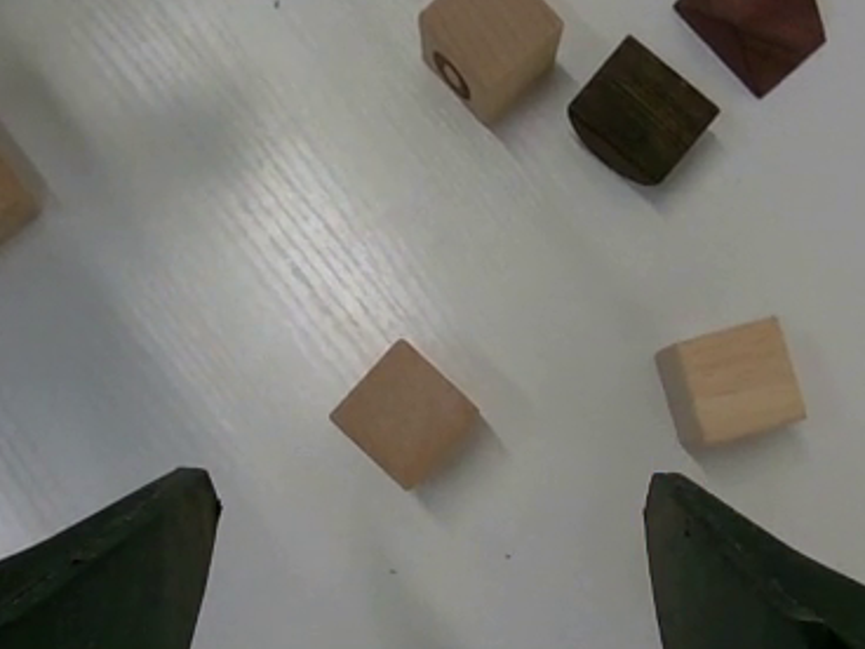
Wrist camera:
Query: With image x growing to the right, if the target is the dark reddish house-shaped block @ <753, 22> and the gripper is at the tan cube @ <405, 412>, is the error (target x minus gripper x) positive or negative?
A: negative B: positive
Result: B
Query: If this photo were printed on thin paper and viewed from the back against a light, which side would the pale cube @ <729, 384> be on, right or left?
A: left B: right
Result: A
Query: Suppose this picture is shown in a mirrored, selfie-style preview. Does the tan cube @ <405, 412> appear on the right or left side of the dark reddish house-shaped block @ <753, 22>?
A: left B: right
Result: B
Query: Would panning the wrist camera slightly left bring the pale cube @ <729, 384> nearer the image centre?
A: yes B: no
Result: B
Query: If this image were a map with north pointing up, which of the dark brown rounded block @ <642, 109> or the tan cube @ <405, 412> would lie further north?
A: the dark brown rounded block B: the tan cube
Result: A
